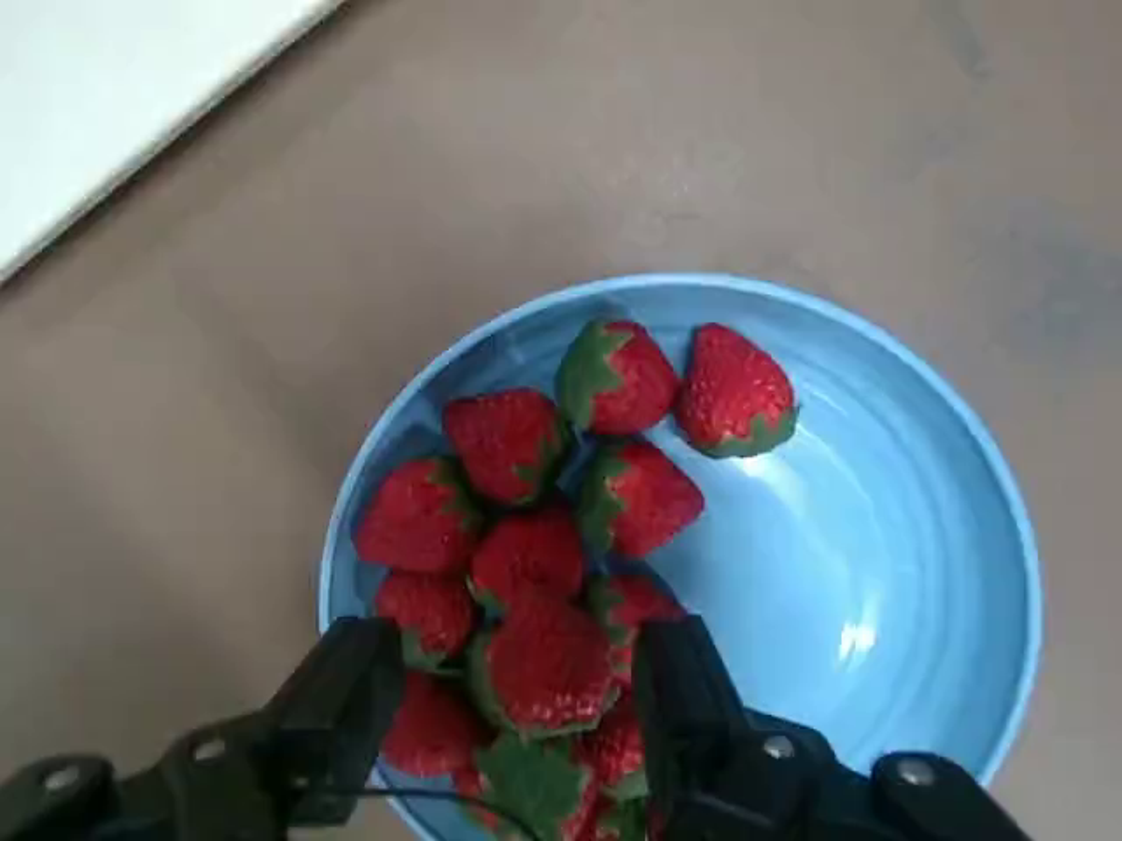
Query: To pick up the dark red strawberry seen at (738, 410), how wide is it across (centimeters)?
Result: Close to 2.9 centimeters.
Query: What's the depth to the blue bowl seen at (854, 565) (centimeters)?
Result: Roughly 20.2 centimeters from the viewpoint.
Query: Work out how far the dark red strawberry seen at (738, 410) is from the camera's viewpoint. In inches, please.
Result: Somewhere near 6.7 inches.
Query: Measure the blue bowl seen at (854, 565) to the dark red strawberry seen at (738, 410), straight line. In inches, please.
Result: About 2.8 inches, straight-line.
